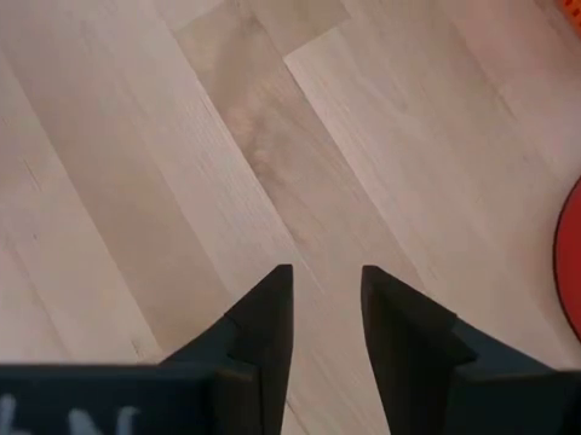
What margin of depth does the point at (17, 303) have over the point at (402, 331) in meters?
0.144

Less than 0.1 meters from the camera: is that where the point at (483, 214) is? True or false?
False.

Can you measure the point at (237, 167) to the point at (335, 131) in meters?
0.058

